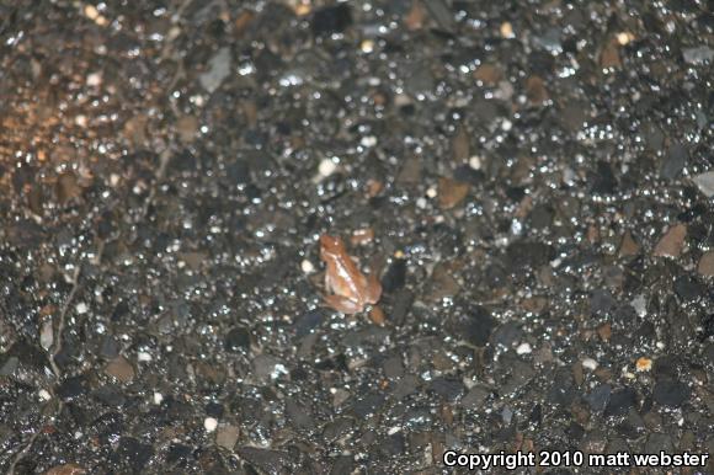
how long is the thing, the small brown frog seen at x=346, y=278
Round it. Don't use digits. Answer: Three centimetres
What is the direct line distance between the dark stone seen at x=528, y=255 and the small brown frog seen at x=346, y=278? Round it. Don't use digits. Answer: Six centimetres
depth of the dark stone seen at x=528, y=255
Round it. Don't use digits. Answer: Forty-three centimetres
